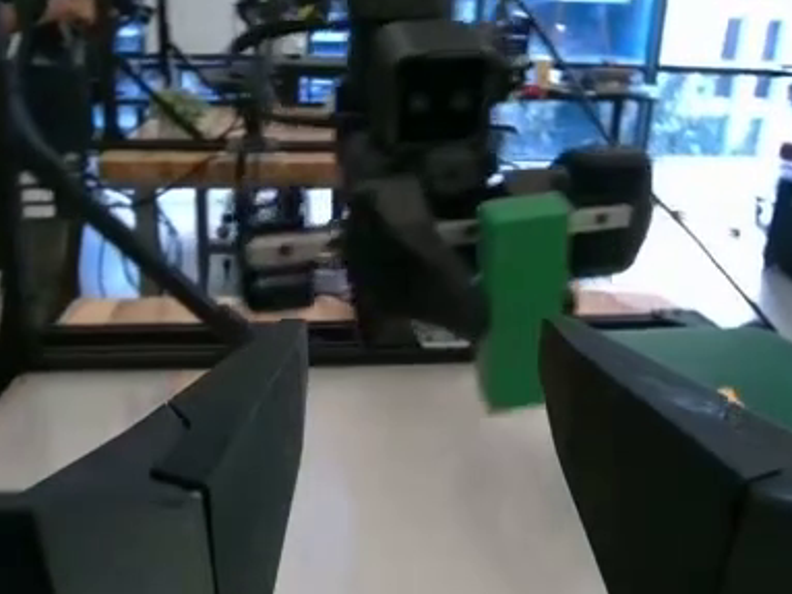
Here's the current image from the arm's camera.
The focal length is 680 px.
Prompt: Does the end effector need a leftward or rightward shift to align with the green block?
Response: right

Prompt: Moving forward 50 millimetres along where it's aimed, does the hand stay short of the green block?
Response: yes

